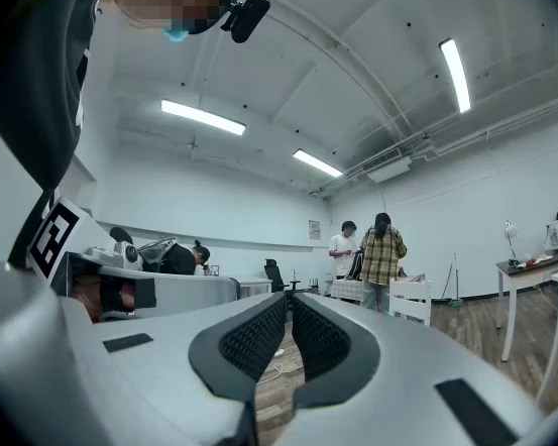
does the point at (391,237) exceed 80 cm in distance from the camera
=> yes
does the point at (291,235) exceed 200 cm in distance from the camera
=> yes
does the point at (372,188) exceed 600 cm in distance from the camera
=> no
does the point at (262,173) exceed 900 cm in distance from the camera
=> no
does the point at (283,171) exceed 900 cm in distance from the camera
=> no
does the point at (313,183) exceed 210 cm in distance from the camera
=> yes
